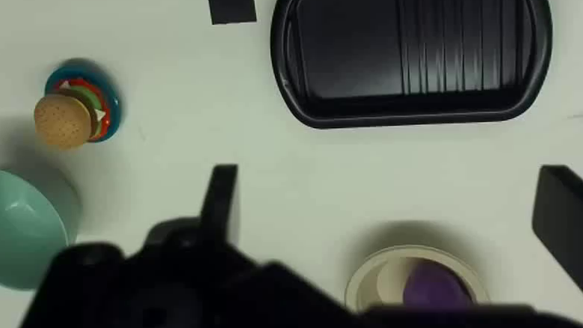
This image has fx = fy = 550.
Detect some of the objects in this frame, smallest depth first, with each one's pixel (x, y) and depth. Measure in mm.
1. toy burger: [79, 105], 583 mm
2. blue plate: [87, 71], 639 mm
3. beige bowl: [382, 279], 653 mm

